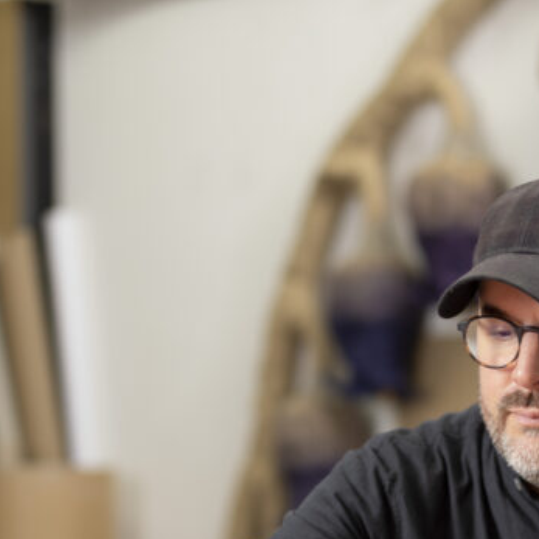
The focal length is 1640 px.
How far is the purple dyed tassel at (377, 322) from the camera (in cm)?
276.8
